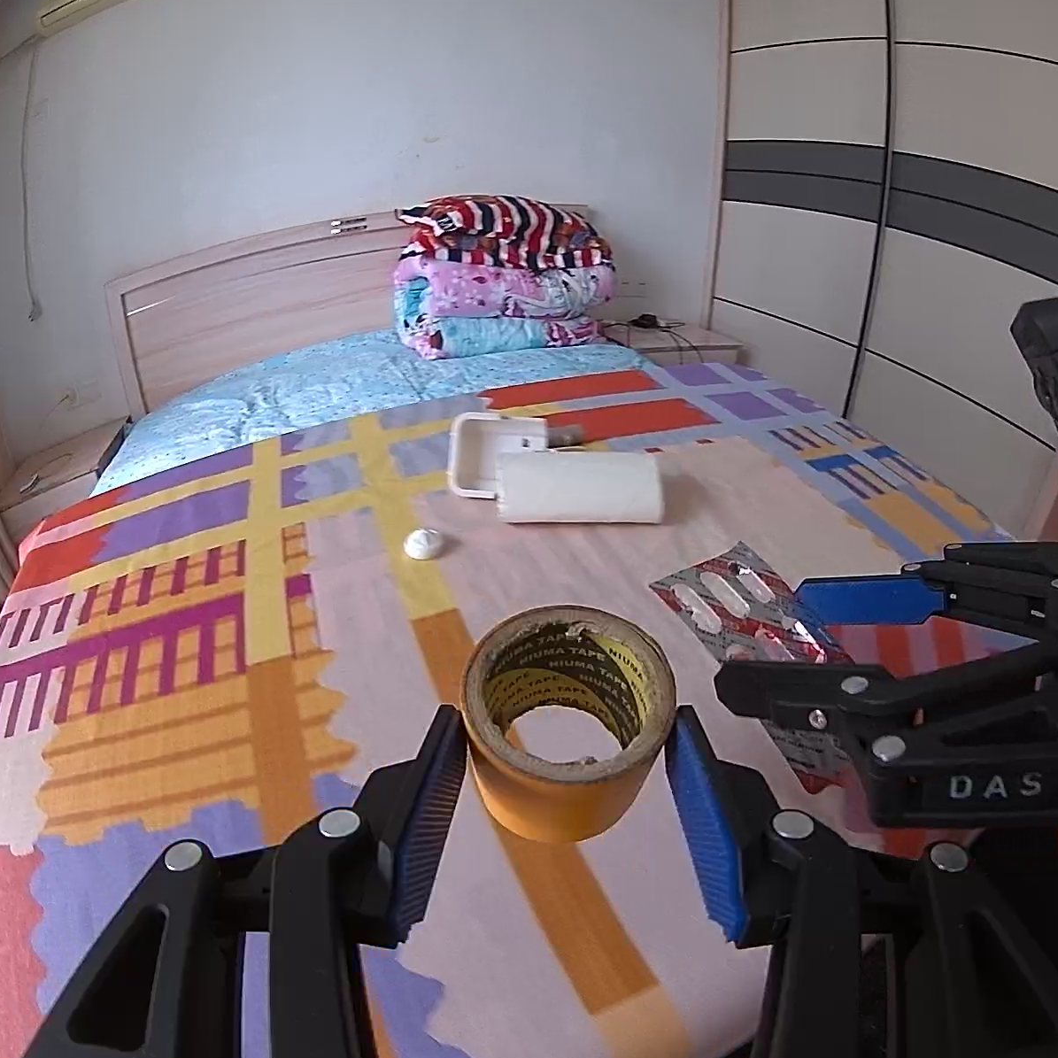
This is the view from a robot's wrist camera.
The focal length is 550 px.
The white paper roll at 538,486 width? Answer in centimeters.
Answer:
about 4 centimeters
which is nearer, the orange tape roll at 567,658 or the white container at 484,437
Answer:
the orange tape roll
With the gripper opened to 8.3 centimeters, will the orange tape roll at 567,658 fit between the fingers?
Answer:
yep
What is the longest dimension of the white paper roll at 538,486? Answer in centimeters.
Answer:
about 9 centimeters
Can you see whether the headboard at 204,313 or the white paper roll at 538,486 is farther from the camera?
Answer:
the headboard
